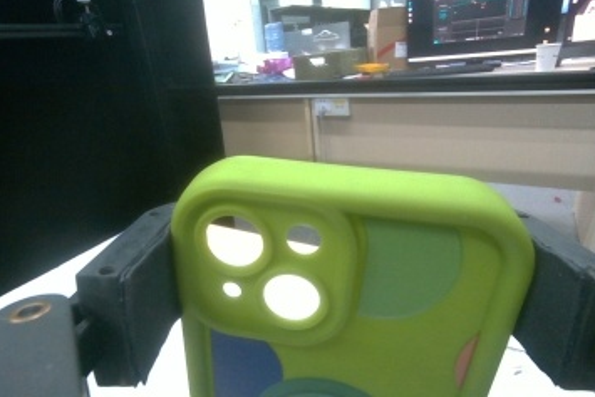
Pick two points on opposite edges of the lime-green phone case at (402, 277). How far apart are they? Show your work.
Physical span ≈ 7.8 cm
Edges: (178, 277), (530, 277)
Apparent span = 530 − 178 = 352 px
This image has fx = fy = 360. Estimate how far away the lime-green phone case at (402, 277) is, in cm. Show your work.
Depth = focal length × physical span ÷ apparent span = 360 × 7.8 ÷ 352 = 8.0 cm
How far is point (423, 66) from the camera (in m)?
1.786
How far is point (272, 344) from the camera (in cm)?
8.8
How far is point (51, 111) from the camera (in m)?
1.163
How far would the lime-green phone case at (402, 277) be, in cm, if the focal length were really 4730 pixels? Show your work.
Depth = focal length × physical span ÷ apparent span = 4730 × 7.8 ÷ 352 = 104.8 cm
